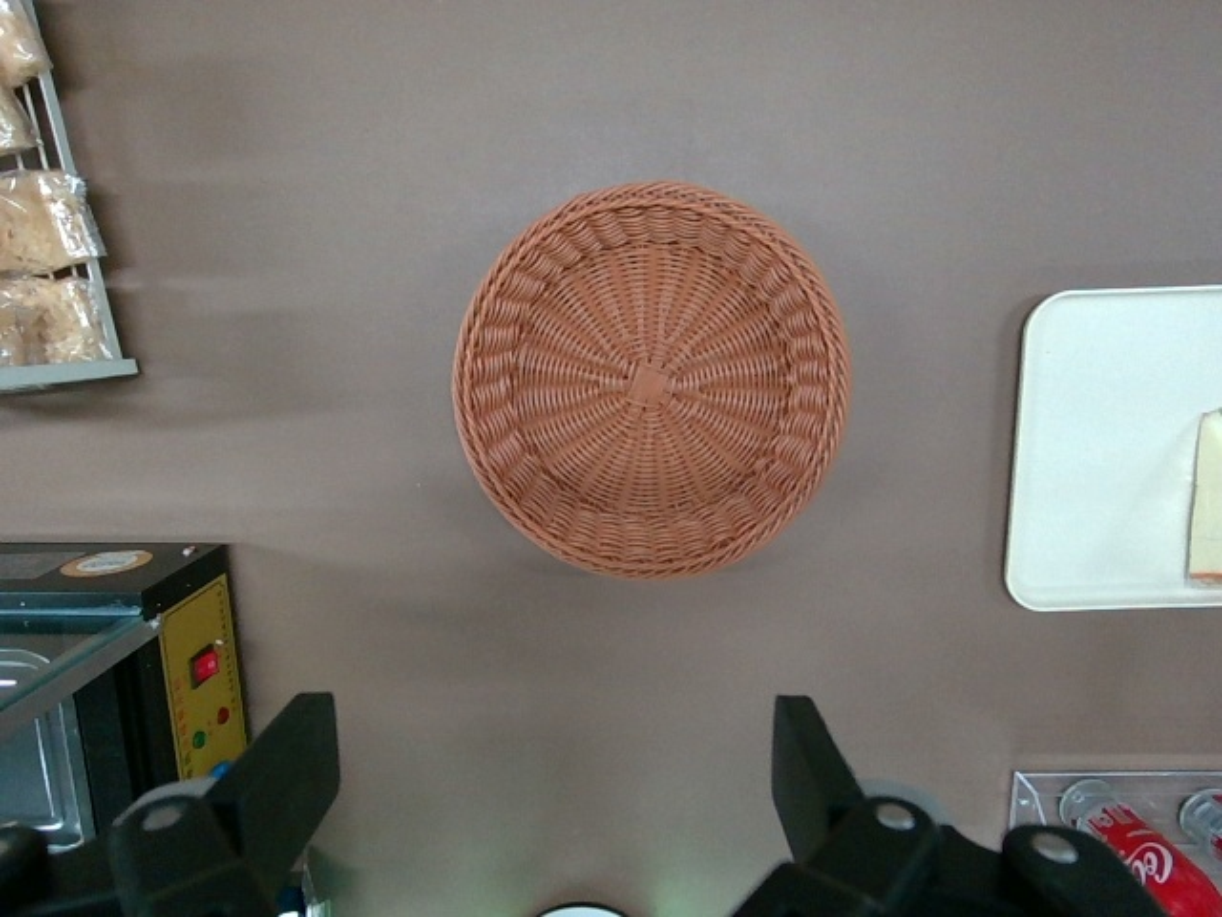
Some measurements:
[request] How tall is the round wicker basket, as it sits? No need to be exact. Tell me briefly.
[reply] Its top is 2 in up.
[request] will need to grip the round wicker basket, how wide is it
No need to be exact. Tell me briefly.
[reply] About 11 in.
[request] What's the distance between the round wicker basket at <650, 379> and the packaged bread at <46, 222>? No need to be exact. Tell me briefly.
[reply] Roughly 18 in.
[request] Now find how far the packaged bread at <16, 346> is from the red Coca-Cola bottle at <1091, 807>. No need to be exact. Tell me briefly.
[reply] It's about 38 in.
